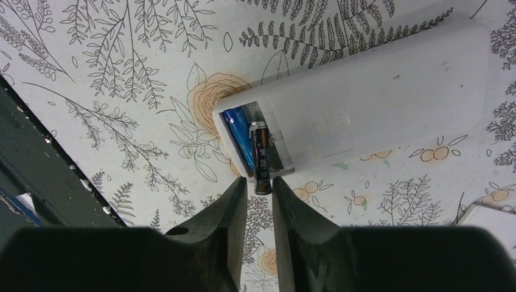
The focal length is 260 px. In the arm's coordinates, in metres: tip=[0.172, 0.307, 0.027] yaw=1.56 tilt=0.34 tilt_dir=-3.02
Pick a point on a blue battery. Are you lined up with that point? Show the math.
Blue battery: pixel (233, 114)
Spot straight below the gripper: (259, 179)
Error right in the picture ≈ -0.013 m
Error up in the picture ≈ 0.038 m
Picture right, in the arm's axes = (cos(yaw), sin(yaw)) = (cos(1.56), sin(1.56)) = (0.011, 1.000)
Picture up, in the arm's axes = (-sin(yaw), cos(yaw)) = (-1.000, 0.011)
Move = error right * picture right + error up * picture up = -0.013 * (0.011, 1.000) + 0.038 * (-1.000, 0.011) = (-0.038, -0.013) m
New position = tip + move = (0.172, 0.307) + (-0.038, -0.013) = (0.134, 0.294) m
Distance to move = sqrt((-0.038)^2 + (-0.013)^2) = 0.040 m
Lined up (within 0.02 m)? 0.040 >= 0.02, so no
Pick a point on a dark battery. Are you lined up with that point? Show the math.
Dark battery: pixel (258, 131)
Spot straight below the gripper: (259, 179)
Error right in the picture ≈ 0.000 m
Error up in the picture ≈ 0.028 m
Picture right, in the arm's axes = (cos(yaw), sin(yaw)) = (cos(1.56), sin(1.56)) = (0.011, 1.000)
Picture up, in the arm's axes = (-sin(yaw), cos(yaw)) = (-1.000, 0.011)
Move = error right * picture right + error up * picture up = 0.000 * (0.011, 1.000) + 0.028 * (-1.000, 0.011) = (-0.028, 0.000) m
New position = tip + move = (0.172, 0.307) + (-0.028, 0.000) = (0.144, 0.307) m
Distance to move = sqrt((-0.028)^2 + 0.000^2) = 0.028 m
Lined up (within 0.02 m)? 0.028 >= 0.02, so no
